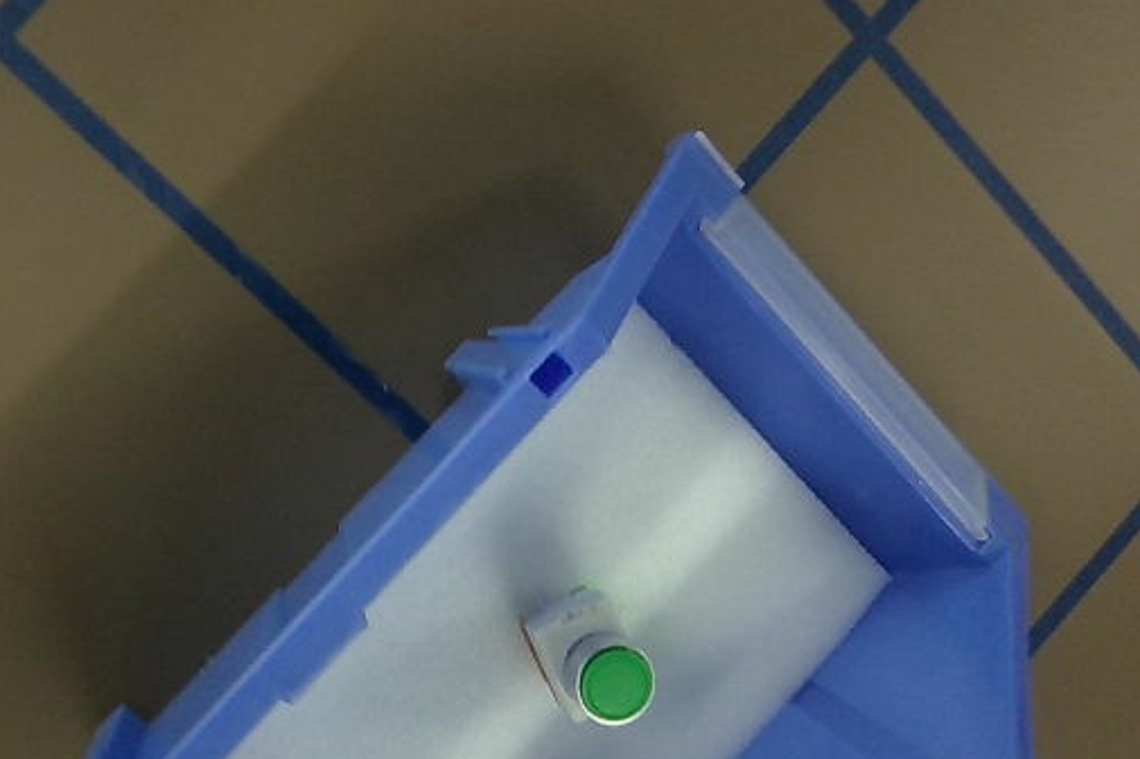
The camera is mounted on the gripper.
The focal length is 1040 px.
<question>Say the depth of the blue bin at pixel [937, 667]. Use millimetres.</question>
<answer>385 mm.</answer>
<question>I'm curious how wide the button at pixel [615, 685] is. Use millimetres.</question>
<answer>28 mm.</answer>
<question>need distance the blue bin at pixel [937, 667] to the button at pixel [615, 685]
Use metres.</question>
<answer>0.120 m.</answer>
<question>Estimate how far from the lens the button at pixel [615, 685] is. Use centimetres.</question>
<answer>38.1 cm.</answer>
